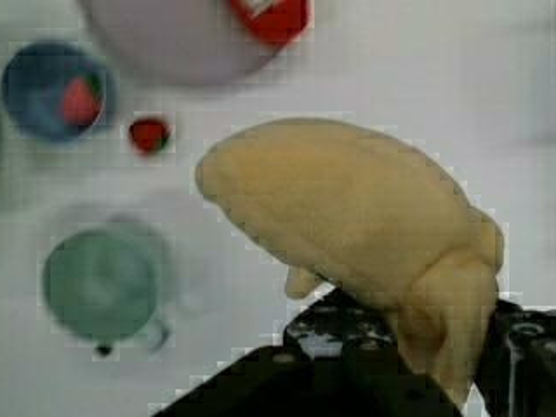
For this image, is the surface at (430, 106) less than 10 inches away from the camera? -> No
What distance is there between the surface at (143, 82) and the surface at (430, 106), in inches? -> 12.6 inches
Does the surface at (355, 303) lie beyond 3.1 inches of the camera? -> Yes
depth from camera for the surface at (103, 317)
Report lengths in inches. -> 23.0 inches
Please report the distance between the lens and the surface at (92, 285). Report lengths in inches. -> 23.1 inches
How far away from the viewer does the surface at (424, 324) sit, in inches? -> 5.1 inches
